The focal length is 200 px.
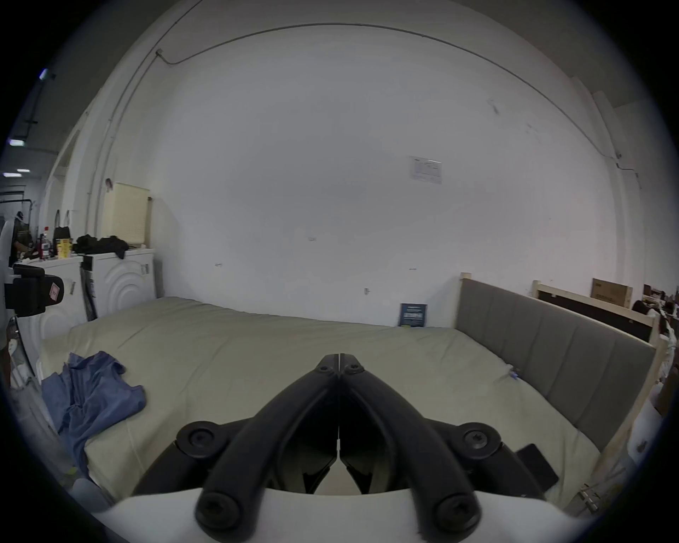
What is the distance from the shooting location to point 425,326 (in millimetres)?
1211

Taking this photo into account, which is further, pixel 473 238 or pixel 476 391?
pixel 473 238

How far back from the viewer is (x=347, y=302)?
47.52 inches

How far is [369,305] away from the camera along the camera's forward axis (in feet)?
3.959

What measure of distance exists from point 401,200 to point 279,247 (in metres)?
0.795

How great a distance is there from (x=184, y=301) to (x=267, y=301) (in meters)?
0.611

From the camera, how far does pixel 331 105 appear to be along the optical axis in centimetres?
105.8

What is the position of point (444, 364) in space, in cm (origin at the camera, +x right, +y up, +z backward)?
(41.1, -36.6, -66.9)

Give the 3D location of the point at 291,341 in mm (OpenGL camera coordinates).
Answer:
(-210, -308, -833)

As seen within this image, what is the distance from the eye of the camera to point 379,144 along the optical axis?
1090 mm

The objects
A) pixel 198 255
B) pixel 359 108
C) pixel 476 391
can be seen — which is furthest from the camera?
pixel 198 255

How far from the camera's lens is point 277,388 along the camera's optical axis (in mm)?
515

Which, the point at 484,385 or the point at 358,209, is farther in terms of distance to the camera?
the point at 358,209

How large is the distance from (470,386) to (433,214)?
3.213 feet

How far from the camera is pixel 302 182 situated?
1.134 meters

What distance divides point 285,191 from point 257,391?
1.072 meters

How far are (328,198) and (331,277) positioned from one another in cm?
47.2

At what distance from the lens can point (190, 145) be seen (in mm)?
1101

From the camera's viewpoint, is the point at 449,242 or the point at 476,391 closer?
the point at 476,391

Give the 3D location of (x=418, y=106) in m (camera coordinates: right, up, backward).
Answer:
(0.563, 1.177, -1.035)

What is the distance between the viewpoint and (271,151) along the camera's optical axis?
3.645 ft

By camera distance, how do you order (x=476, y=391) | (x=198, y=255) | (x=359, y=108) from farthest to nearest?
(x=198, y=255), (x=359, y=108), (x=476, y=391)

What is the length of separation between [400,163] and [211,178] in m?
1.289
